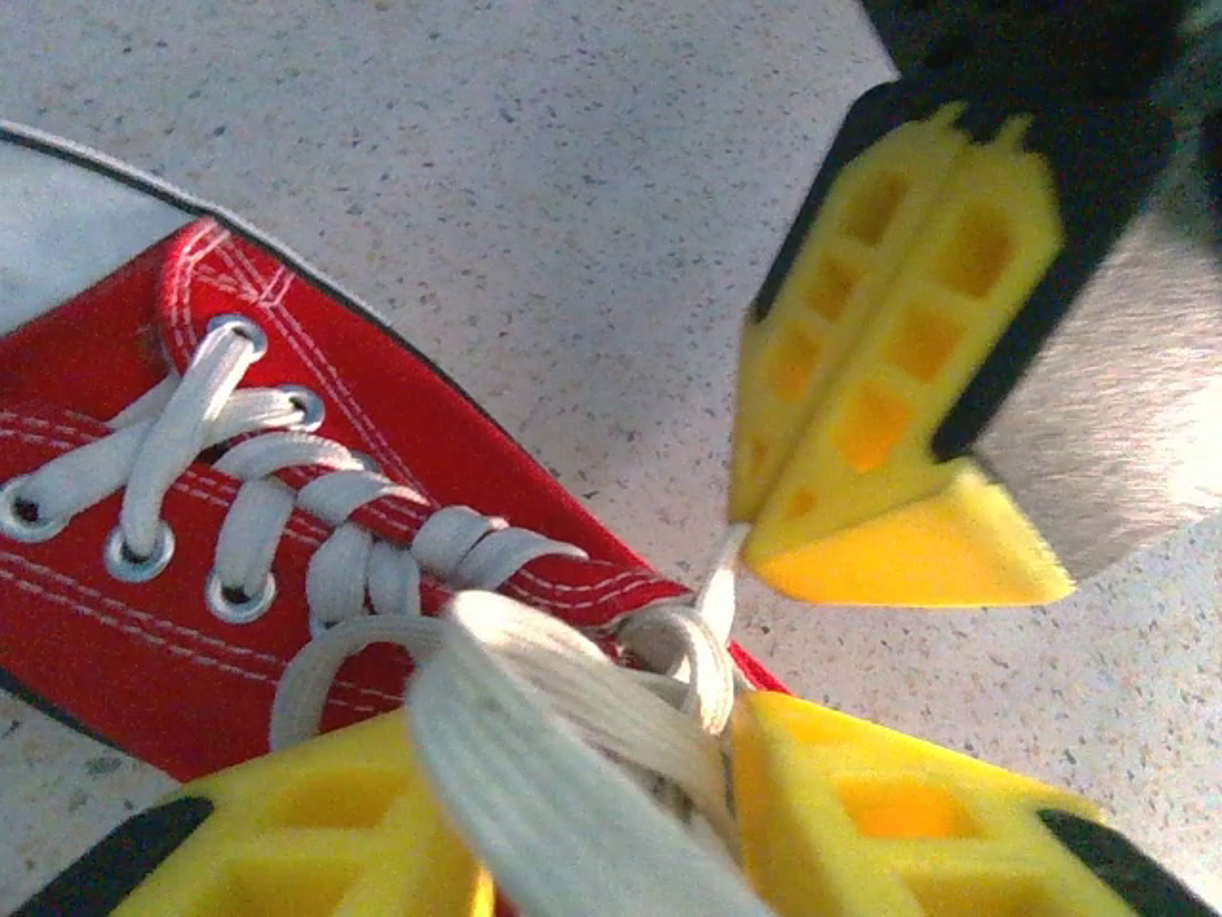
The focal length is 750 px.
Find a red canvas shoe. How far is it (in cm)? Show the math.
Pixel: (239, 469)
Opposite edges: (86, 727), (379, 321)
Span in the image = √((379 - 86)² + (727 - 321)²) = 501 px
Actual span ≈ 8.3 cm
Depth = focal length × actual span / span in the image = 750 × 8.3 / 501 = 12.4 cm
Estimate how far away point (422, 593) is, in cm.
10.4
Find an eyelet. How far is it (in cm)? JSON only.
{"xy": [128, 568], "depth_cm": 10.6}
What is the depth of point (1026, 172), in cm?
8.0
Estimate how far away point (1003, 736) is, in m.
0.195
